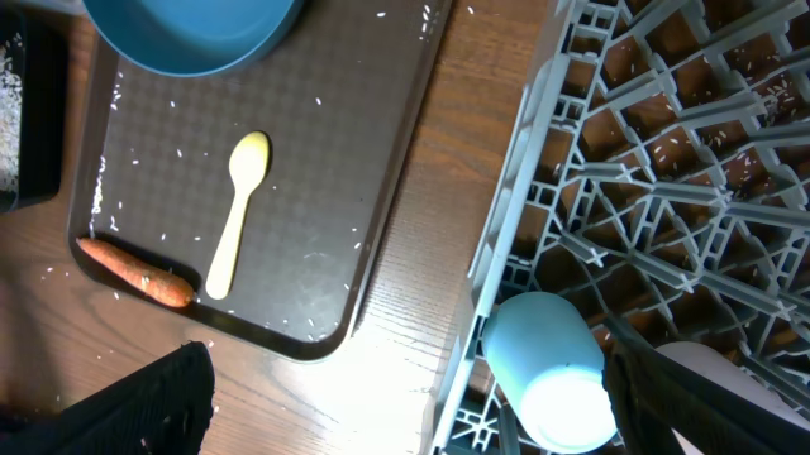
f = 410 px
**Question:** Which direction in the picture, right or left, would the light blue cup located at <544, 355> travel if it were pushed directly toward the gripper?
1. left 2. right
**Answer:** 1

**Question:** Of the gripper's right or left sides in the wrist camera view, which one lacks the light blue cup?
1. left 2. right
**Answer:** 1

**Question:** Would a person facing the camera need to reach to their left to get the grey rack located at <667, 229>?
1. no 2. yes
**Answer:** 2

